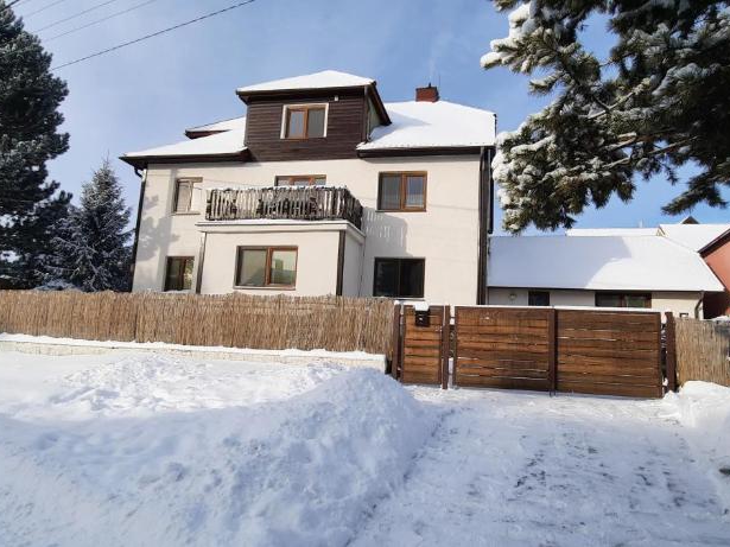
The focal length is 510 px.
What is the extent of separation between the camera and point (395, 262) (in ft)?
53.8

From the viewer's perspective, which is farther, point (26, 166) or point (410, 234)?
point (26, 166)

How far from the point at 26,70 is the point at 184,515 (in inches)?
1067

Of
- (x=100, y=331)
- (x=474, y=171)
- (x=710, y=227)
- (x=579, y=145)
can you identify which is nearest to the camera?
(x=579, y=145)

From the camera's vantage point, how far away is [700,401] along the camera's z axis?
7.35 m

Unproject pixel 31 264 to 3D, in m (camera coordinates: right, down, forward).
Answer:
(-16.07, -0.46, 25.27)

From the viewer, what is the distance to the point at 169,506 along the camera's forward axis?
3729mm

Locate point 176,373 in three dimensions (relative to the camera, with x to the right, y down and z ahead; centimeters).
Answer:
(-307, 163, 846)

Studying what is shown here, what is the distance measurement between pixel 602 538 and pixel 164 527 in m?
3.10

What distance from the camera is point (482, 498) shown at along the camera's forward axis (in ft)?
14.4

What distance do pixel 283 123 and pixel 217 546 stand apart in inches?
654

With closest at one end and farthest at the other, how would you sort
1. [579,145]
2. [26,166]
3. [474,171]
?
[579,145] → [474,171] → [26,166]

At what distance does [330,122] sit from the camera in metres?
17.8

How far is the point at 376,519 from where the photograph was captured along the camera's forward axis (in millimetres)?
3949

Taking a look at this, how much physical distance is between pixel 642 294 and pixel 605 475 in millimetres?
16524

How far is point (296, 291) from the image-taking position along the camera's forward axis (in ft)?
51.3

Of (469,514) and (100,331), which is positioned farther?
(100,331)

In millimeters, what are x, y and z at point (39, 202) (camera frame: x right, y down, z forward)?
(-15356, -3379, 24758)

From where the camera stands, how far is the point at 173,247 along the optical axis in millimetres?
18204

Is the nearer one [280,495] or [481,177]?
[280,495]

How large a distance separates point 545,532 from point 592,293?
57.5 ft

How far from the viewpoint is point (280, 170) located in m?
17.9

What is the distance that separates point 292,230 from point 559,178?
1195 centimetres
